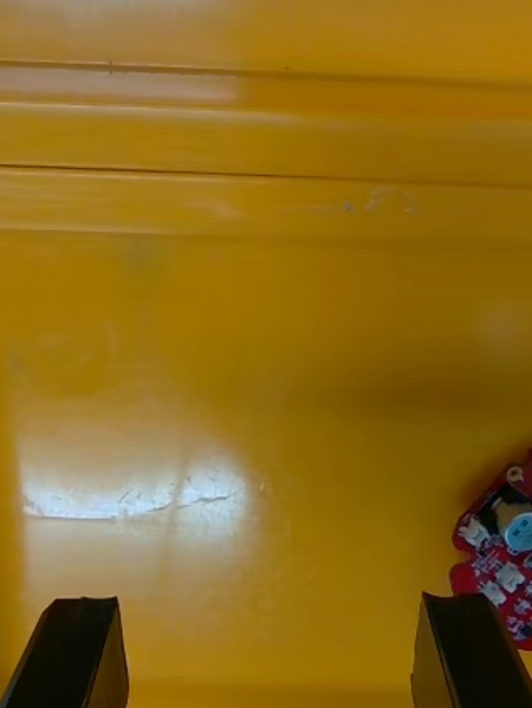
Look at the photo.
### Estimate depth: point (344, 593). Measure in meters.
0.286 m

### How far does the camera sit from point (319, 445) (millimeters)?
254 mm

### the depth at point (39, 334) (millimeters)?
237 mm

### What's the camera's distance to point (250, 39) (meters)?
0.194 m

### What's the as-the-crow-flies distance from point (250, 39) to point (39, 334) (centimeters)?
12.5 cm

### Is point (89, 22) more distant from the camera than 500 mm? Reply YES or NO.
NO

